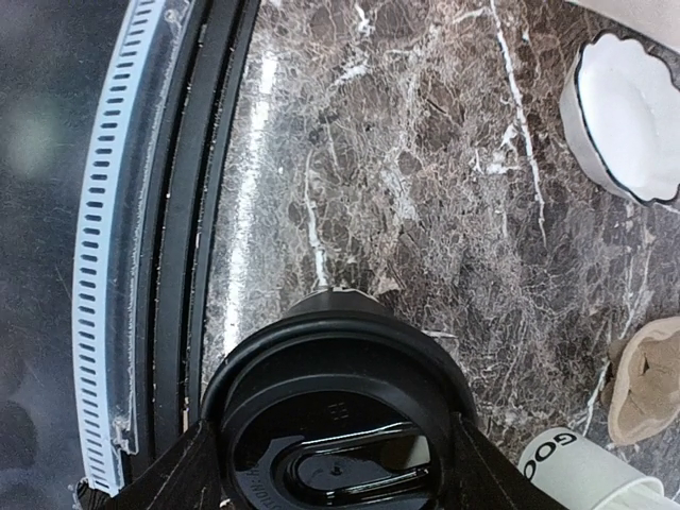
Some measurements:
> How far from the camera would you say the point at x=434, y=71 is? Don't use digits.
two hundred thirty-eight millimetres
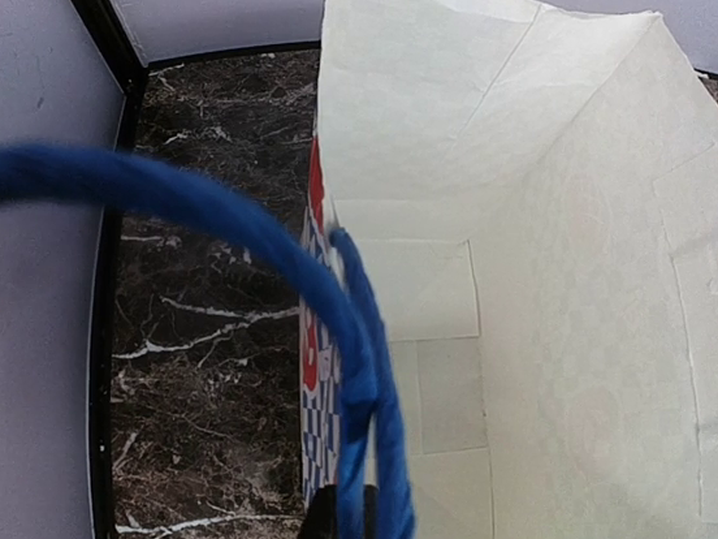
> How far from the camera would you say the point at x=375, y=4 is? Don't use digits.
one hundred forty millimetres
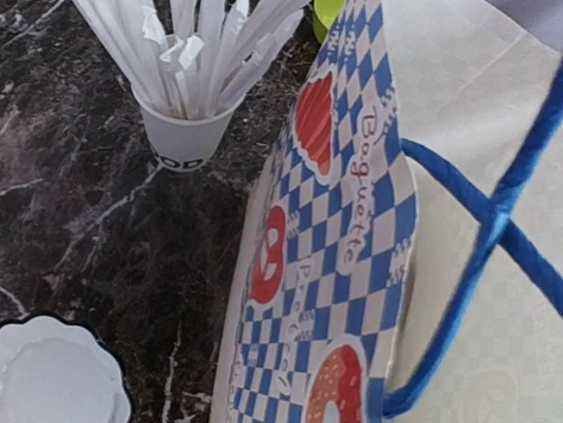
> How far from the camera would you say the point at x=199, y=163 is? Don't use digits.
three hundred sixty-five millimetres
